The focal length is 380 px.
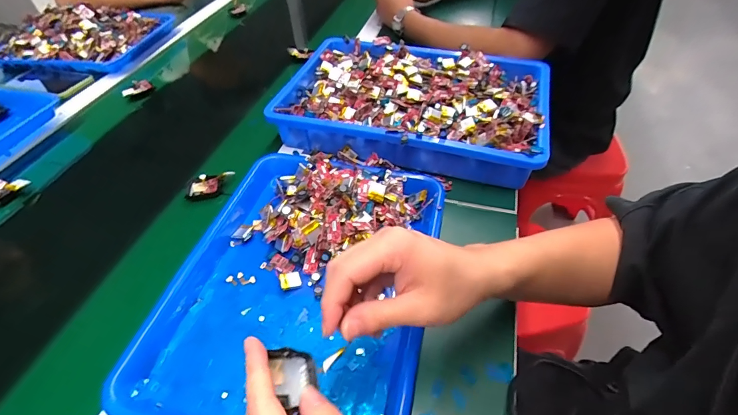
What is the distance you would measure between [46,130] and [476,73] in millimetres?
696

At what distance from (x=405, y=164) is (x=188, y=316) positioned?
0.316m

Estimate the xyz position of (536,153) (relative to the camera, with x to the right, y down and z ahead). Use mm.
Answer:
(197, -63, 440)

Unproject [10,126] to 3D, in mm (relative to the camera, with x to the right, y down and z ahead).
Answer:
(-582, -132, 611)

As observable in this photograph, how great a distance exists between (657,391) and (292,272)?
0.332 meters

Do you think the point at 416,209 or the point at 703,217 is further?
the point at 416,209

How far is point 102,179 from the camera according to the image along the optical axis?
1333 millimetres

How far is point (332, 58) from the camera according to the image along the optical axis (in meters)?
0.618

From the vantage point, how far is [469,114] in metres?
0.516

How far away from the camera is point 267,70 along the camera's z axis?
1.394 m

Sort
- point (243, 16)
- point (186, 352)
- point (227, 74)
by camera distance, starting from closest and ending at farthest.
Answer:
point (186, 352) < point (243, 16) < point (227, 74)

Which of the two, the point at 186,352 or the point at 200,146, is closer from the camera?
the point at 186,352

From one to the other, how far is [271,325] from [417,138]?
271 millimetres

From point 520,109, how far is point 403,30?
366 mm

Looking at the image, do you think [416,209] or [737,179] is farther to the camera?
[416,209]

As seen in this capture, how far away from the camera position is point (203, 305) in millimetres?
384

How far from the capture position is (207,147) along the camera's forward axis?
183.8 centimetres

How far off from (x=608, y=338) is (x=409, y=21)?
0.696 metres

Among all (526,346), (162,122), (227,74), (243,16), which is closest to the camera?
(526,346)

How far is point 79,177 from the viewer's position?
125.4 cm

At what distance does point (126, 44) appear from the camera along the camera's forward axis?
737 mm

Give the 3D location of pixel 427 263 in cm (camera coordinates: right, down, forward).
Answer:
(4.0, 3.8, 25.4)

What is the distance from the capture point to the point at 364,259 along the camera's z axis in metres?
0.248
